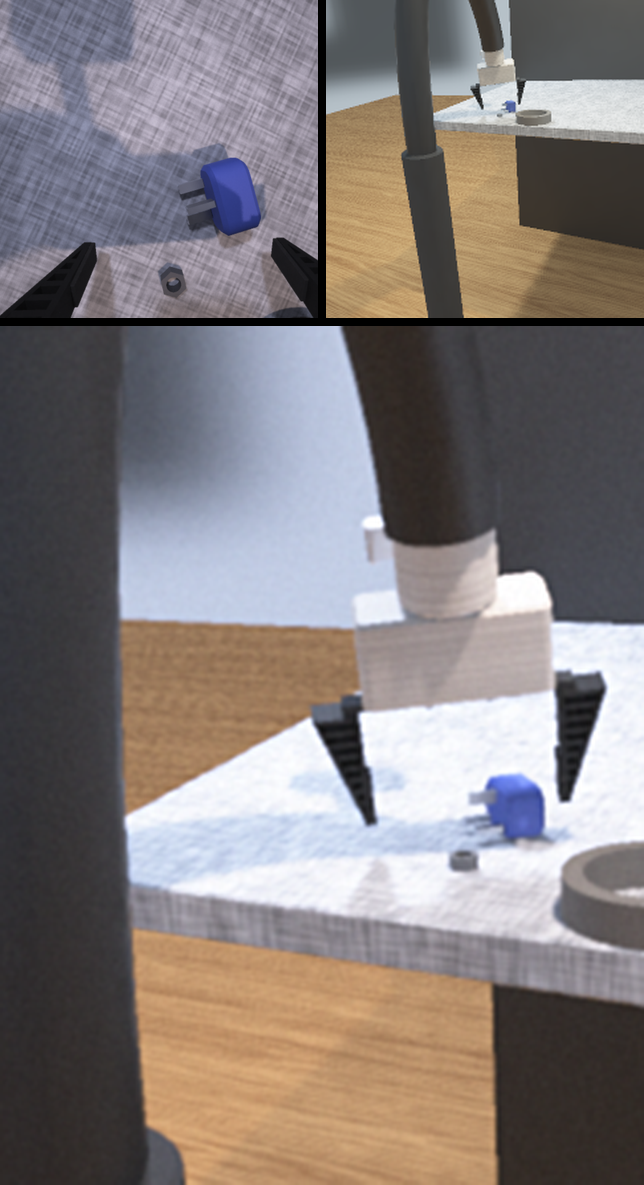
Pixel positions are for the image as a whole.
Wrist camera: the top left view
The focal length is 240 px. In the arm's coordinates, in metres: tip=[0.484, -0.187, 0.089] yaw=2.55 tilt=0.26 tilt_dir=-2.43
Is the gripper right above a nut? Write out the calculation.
Nut: at (176, 287)
Going straight down, the gripper lands at: (179, 235)
Offset right in the picture ≈ -0.003 m
Offset up in the picture ≈ -0.036 m
Picture right, in the arm's axes = (cos(yaw), sin(yaw)) = (cos(2.55), sin(2.55)) = (-0.830, 0.558)
Picture up, in the arm's axes = (-sin(yaw), cos(yaw)) = (-0.558, -0.830)
Move = offset right × picture right + offset up × picture up = -0.003 × (-0.830, 0.558) + (-0.036) × (-0.558, -0.830) = (0.023, 0.028) m
New position = tip + move = (0.484, -0.187) + (0.023, 0.028) = (0.507, -0.159) m
Length of the move = √(0.023² + 0.028²) = 0.036 m
Lined up (within 0.02 m)? 0.036 ≥ 0.02, so no
